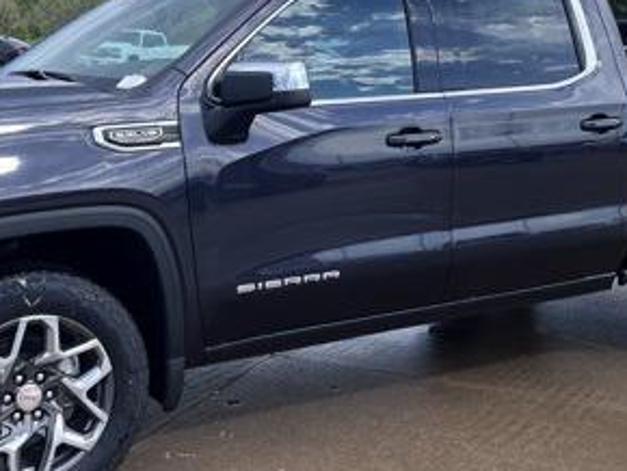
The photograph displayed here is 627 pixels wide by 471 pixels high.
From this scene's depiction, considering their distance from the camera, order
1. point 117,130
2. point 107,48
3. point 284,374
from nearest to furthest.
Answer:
1. point 117,130
2. point 107,48
3. point 284,374

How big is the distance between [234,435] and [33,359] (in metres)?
1.18

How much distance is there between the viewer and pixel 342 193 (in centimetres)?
420

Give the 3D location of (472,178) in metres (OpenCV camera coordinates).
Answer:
(0.63, -0.23, 4.55)

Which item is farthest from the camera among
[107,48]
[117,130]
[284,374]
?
[284,374]

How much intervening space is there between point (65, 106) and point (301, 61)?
97cm

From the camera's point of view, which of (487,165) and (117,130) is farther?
(487,165)

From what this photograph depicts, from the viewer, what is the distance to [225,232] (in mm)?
3954

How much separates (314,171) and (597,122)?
4.98 feet

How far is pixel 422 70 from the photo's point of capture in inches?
177

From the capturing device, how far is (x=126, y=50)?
14.2ft

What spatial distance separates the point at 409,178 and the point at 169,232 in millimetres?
1025

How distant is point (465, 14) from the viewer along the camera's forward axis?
15.5 feet

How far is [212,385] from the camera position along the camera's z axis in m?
5.28

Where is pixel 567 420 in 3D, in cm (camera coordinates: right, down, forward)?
(107, 77, 490)

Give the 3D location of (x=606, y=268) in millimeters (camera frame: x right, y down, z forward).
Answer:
(1320, 147, 5206)

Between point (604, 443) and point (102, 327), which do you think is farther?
point (604, 443)

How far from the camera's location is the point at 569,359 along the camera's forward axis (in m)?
5.79

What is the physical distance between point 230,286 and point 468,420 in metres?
1.41

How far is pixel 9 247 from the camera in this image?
377 cm

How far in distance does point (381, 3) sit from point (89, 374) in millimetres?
1863

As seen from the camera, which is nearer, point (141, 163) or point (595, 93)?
point (141, 163)

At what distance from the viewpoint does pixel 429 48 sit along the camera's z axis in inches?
179
